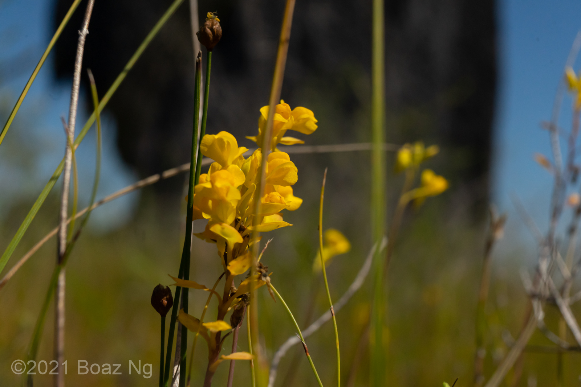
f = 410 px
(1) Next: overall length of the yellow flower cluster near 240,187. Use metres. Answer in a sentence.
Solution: Measured end to end, the yellow flower cluster near 240,187 is approximately 0.03 m.
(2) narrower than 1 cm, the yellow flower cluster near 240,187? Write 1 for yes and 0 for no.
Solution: 0
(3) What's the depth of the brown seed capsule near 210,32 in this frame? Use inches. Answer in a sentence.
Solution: Measured from the camera, the brown seed capsule near 210,32 is 3 in away.
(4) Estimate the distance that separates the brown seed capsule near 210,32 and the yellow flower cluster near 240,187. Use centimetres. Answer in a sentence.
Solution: The yellow flower cluster near 240,187 lies at a distance from the brown seed capsule near 210,32 of about 3 cm.
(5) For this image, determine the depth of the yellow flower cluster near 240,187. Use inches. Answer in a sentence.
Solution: The yellow flower cluster near 240,187 sits 3 in from the camera.
